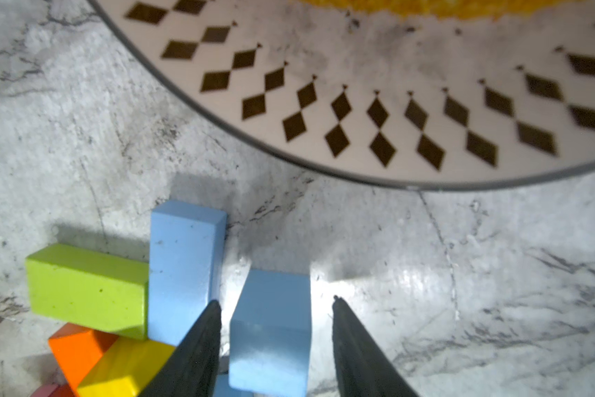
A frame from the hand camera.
<question>If you average the pixel positions of the orange brick near column 78, row 345 and the blue brick near column 270, row 322, is the result to the left or right of the blue brick near column 270, row 322?</question>
<answer>Left</answer>
<question>If this photo were mirrored by mistake, on which side of the green brick near column 88, row 287 would the blue brick near column 270, row 322 appear, right or left?</question>
<answer>Left</answer>
<question>Is the green brick near column 88, row 287 in the direction the gripper goes when it moves right in the camera image?</question>
<answer>No</answer>
